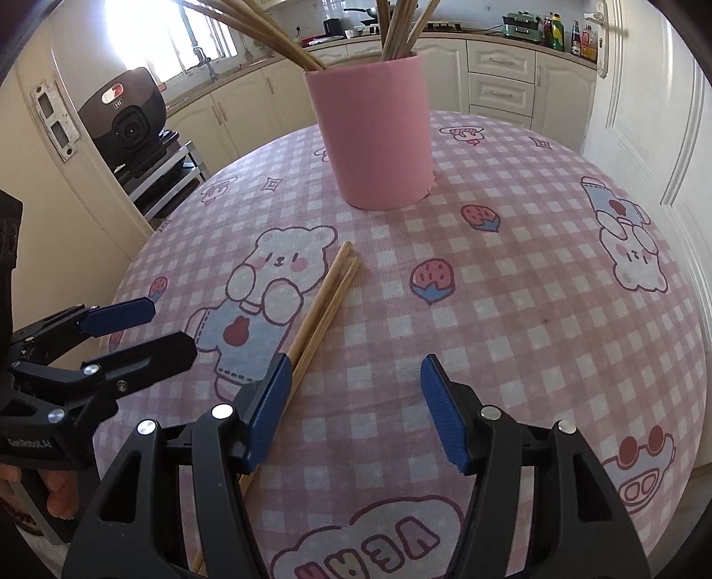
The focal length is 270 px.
The z-distance from the camera to the pink cup at (x=374, y=134) is 14.7 cm.
In this image, the depth of the point at (x=485, y=111) is roughly 127.0 cm.
Taking depth into account, the point at (x=241, y=100) and the point at (x=380, y=312) are 177.4 cm apart.
In the depth comparison of the point at (x=174, y=165) and the point at (x=408, y=65), the closer one is the point at (x=408, y=65).
The camera's distance to the point at (x=241, y=100) comes out to 128.2 cm.
The range from the camera to the point at (x=196, y=379) is 14.3 cm.
distance from the point at (x=174, y=165) to the pink cup at (x=374, y=134) is roughly 86.2 cm
The real-world distance between the point at (x=408, y=65) and the point at (x=485, y=111) is approximately 168.4 cm.
